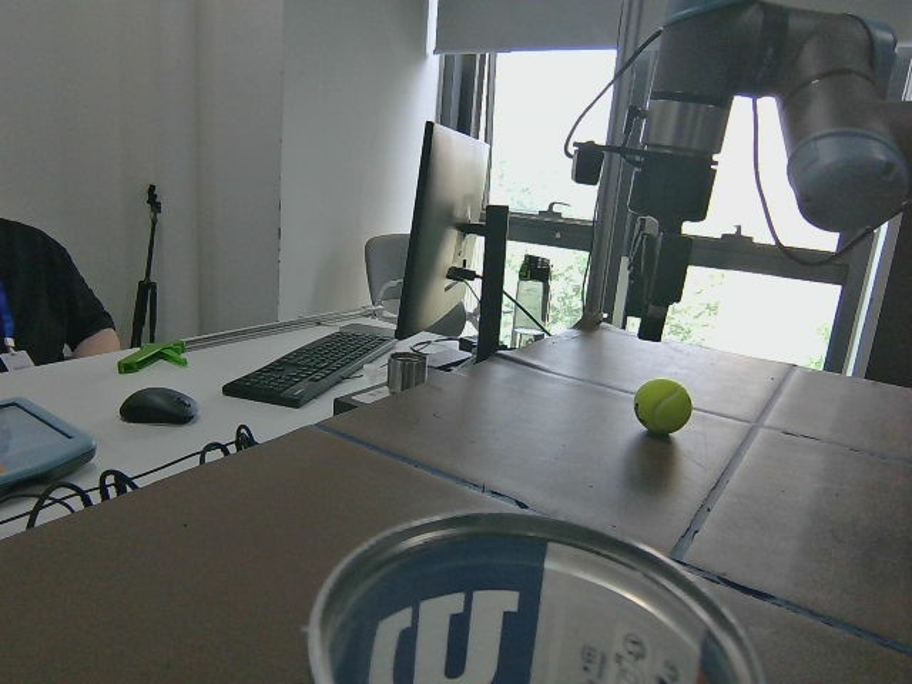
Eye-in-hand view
Would shifting the fuzzy neon yellow-green tennis ball a little to the right in the picture bring it closer to the mouse there? Answer in JSON.
Answer: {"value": "no"}
After flipping this image so left swaps with right, is the mouse on the left or right? Answer in JSON.
Answer: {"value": "right"}
Which side of the frame, right or left, is free of the fuzzy neon yellow-green tennis ball? Answer in JSON.
Answer: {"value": "left"}
